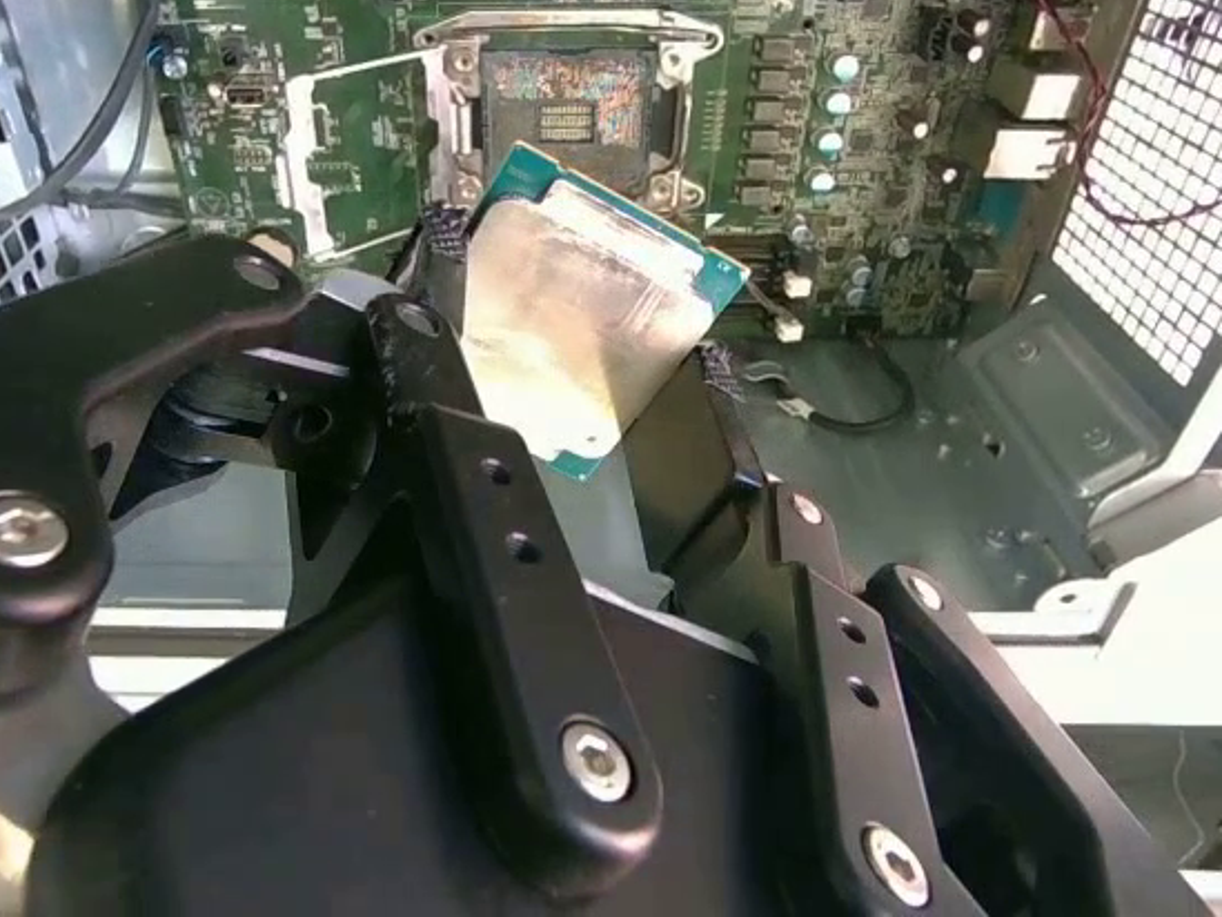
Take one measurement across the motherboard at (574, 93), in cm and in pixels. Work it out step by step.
Actual size ≈ 30.1 cm
Endpoints: (161, 93), (1080, 93)
Apparent size = 1080 − 161 = 919 px
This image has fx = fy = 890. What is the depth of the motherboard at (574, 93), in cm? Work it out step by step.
Depth = focal length × actual size ÷ apparent size = 890 × 30.1 ÷ 919 = 29.2 cm
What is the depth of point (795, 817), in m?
0.07
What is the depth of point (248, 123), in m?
0.31
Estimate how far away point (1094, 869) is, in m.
0.08
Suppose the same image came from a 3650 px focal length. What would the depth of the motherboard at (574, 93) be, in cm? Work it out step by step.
Depth = focal length × actual size ÷ apparent size = 3650 × 30.1 ÷ 919 = 119.5 cm
